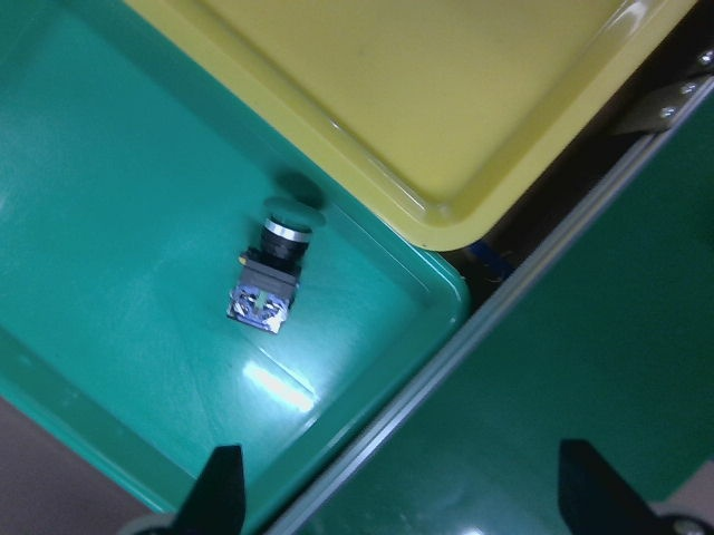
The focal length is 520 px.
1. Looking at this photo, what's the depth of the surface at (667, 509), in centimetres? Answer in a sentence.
In this image, the depth of the surface at (667, 509) is roughly 36 cm.
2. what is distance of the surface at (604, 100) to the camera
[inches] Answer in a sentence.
The distance between the lens and the surface at (604, 100) is 11 in.
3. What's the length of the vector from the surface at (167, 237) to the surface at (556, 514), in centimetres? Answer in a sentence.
As the crow flies, the surface at (167, 237) to the surface at (556, 514) is 28 cm.
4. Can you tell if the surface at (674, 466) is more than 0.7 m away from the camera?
No.
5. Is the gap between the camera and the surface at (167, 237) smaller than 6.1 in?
No.
